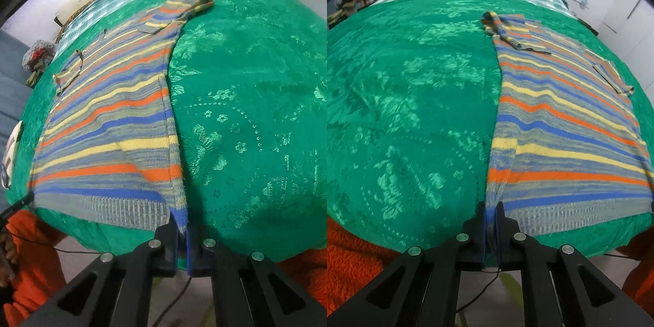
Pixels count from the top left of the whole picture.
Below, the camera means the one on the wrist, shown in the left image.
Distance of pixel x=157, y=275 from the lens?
60 mm.

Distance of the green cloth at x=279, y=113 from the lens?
92 mm.

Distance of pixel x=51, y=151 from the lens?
242 mm.

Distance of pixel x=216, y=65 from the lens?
130 mm.

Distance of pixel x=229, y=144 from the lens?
108 mm.

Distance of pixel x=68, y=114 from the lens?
240 mm.

